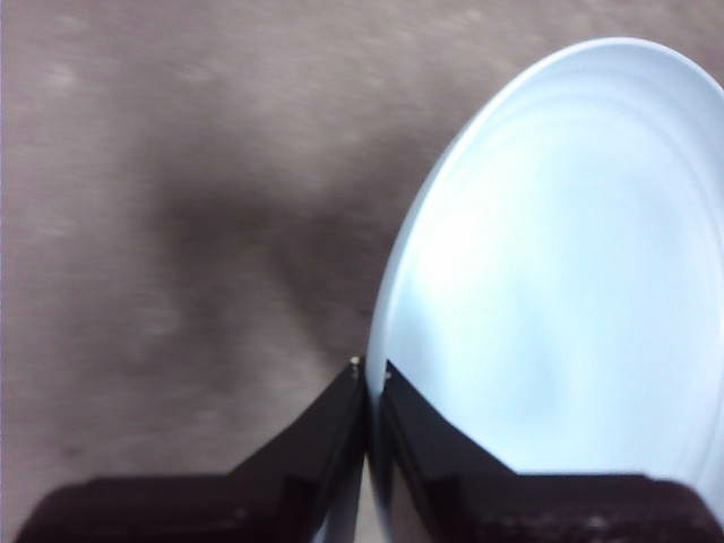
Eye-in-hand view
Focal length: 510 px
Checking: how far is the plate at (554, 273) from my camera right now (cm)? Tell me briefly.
I'd say 18.4 cm.

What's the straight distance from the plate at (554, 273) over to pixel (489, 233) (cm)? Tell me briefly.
roughly 3.5 cm

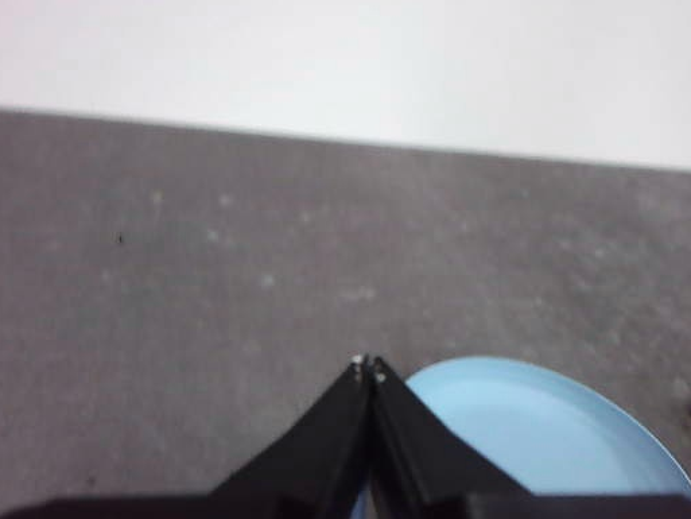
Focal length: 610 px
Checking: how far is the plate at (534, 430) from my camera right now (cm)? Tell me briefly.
I'd say 41.2 cm.

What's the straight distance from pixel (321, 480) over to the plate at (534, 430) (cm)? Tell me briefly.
roughly 36.4 cm

